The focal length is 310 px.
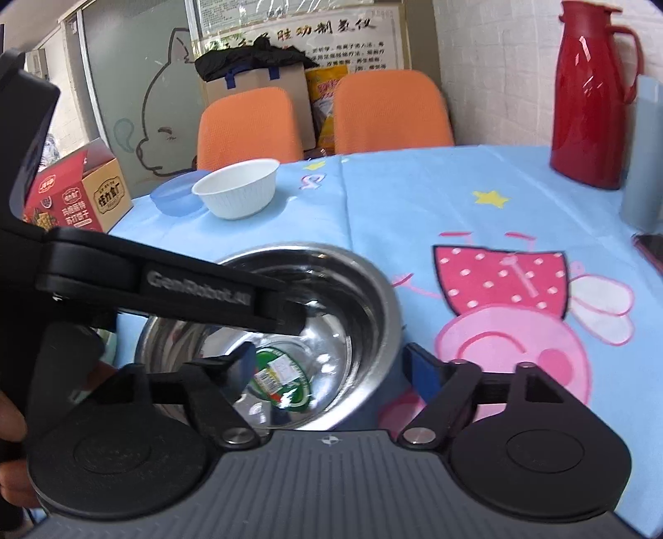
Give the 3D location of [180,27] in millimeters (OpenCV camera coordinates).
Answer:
(-730, -1171, 1014)

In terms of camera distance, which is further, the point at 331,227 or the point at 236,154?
the point at 236,154

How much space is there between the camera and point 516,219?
282mm

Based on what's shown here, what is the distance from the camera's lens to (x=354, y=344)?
0.501 feet

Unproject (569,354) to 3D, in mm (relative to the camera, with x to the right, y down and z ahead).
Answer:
(150, 53, 148)

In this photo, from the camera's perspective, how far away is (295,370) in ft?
0.51

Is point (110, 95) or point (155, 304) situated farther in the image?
point (110, 95)

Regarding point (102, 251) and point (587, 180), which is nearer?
point (102, 251)

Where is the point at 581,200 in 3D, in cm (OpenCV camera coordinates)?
(32.7, -9.1, 30.1)

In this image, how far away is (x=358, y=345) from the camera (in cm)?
15.0

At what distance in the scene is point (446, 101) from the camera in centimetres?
116.7

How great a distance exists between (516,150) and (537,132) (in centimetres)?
22.7

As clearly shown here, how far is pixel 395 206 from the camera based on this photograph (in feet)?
1.10

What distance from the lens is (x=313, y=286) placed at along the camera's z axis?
0.586 ft

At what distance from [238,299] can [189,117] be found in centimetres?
159.5

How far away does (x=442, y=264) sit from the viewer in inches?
9.48

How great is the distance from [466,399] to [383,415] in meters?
0.08

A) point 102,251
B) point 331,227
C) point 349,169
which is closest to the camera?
point 102,251

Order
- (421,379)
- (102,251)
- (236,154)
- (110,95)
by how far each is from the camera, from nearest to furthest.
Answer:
(102,251) → (421,379) → (236,154) → (110,95)

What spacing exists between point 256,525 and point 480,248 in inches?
10.42

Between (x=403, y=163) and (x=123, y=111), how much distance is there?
1.65 metres

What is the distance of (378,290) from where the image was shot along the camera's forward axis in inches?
5.65

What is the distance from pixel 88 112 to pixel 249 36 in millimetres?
1071
